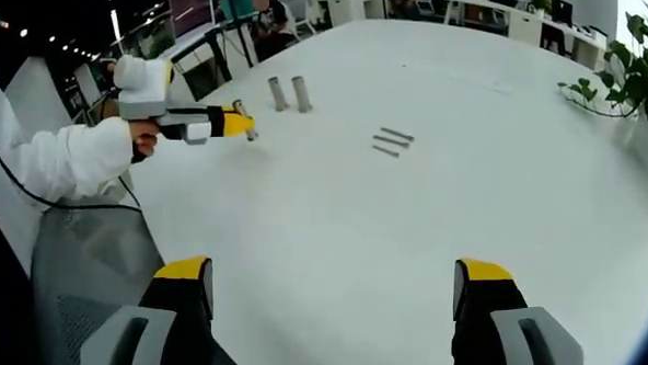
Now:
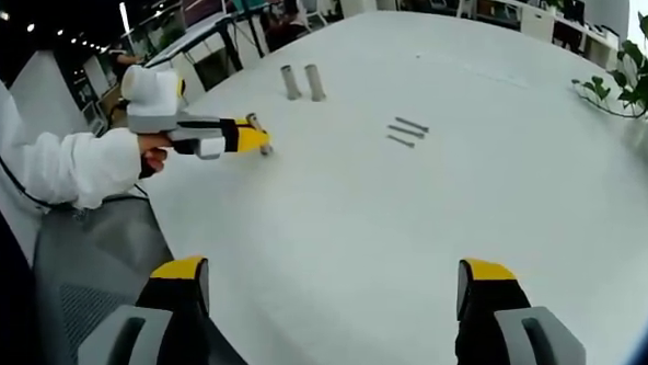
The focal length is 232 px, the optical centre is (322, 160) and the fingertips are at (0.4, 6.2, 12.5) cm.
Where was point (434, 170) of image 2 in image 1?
[420, 178]
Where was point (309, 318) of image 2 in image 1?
[301, 322]
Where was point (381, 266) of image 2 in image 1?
[371, 272]
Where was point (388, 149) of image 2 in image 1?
[375, 158]
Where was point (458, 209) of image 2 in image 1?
[446, 215]
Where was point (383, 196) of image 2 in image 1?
[370, 205]
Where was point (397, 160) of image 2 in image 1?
[384, 169]
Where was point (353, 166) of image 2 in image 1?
[339, 176]
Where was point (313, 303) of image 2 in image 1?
[305, 307]
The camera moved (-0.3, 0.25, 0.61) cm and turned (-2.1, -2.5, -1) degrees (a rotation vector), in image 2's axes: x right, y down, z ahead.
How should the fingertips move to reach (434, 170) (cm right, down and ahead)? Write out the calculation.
Same point in image 1: (420, 178)
Lens distortion: small
Corrected for the turn = (420, 178) rotated by (2.1, 2.5, 1) degrees = (432, 172)
Disparity in x = 432 - 434 = -2 px, too small to triangulate
Depth by eye ~ 23.9 cm
Right of the camera ~ 12.5 cm
Down from the camera ~ 1.1 cm
Offset = (right, down, depth) - fingertips = (12.5, 1.1, 23.9) - (0.4, 6.2, 12.5) = (12.1, -5.1, 11.4) cm
If I closed now, would that point be between the fingertips? no
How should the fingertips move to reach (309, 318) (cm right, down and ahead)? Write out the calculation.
Same point in image 1: (301, 322)
Lens distortion: too large to triangulate
Depth by eye ~ 15.9 cm
Right of the camera ~ -1.1 cm
Down from the camera ~ 13.0 cm
Offset = (right, down, depth) - fingertips = (-1.1, 13.0, 15.9) - (0.4, 6.2, 12.5) = (-1.5, 6.8, 3.4) cm
If I closed now, would that point be between the fingertips? no
